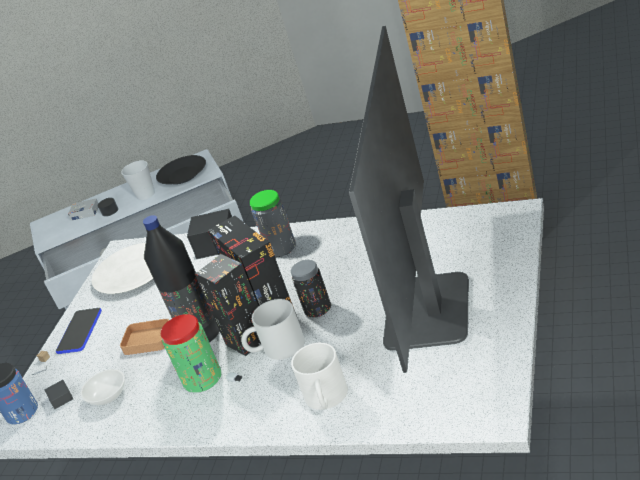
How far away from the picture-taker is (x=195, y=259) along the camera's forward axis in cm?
234.4

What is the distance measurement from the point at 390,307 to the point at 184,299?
1.884 ft

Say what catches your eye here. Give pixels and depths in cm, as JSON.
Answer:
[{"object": "box", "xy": [229, 301], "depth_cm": 191.3}]

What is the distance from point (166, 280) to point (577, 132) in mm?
2419

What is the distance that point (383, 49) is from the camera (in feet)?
6.071

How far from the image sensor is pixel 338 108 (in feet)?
14.659

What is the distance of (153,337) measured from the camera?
212.2 cm

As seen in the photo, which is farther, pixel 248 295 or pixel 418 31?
pixel 418 31

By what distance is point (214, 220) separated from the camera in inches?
91.61

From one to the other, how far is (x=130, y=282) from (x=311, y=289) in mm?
569

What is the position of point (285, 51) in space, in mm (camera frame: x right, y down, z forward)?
(-157, -859, 4327)

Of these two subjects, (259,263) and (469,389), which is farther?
(259,263)

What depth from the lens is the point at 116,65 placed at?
13.440ft

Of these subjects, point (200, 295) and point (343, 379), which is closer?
point (343, 379)

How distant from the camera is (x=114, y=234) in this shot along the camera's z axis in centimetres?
314.1

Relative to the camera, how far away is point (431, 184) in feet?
12.655

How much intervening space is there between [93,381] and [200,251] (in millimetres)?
452

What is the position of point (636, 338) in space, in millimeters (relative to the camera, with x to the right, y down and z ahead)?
(951, 296, 2854)
